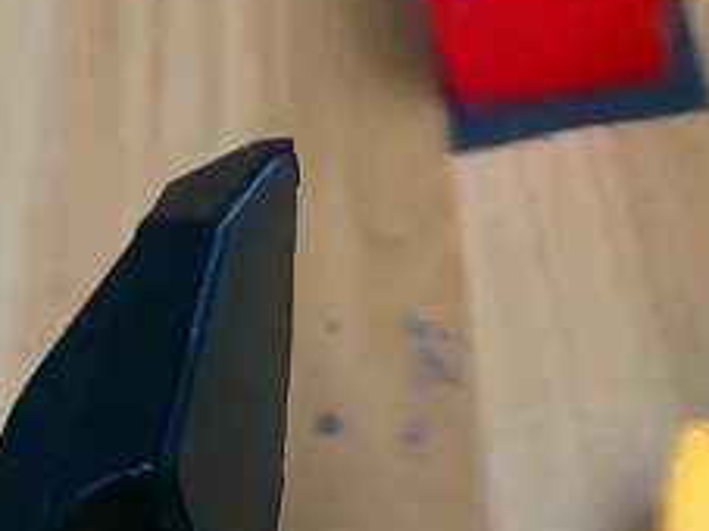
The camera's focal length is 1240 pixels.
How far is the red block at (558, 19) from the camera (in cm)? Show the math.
True span ~ 4.1 cm
Endpoints: (435, 41), (669, 0)
Span in pixels = sqrt((669 - 435)**2 + (41 - 0)**2) = 238 px
Distance from the camera = focal length * true span / span in pixels = 1240 * 4.1 / 238 = 21.4 cm
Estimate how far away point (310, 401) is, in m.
0.20
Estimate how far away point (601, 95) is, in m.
0.23
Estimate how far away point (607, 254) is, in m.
0.21
